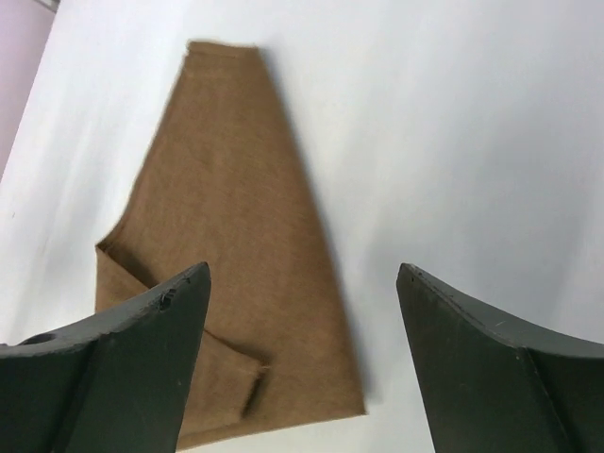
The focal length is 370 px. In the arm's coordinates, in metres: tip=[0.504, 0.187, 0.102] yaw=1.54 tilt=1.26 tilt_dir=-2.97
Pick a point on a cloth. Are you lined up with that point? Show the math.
Cloth: at (221, 197)
Where the gripper would land if it went straight down: (374, 292)
Offset right in the picture: about -0.122 m
Offset up in the picture: about 0.085 m
Picture right, in the arm's axes = (cos(yaw), sin(yaw)) = (cos(1.54), sin(1.54)) = (0.031, 1.000)
Picture up, in the arm's axes = (-sin(yaw), cos(yaw)) = (-1.000, 0.031)
Move = offset right * picture right + offset up * picture up = -0.122 * (0.031, 1.000) + 0.085 * (-1.000, 0.031) = (-0.089, -0.119) m
New position = tip + move = (0.504, 0.187) + (-0.089, -0.119) = (0.415, 0.068) m
Length of the move = sqrt((-0.089)^2 + (-0.119)^2) = 0.149 m
Lined up (within 0.02 m)? 0.149 >= 0.02, so no
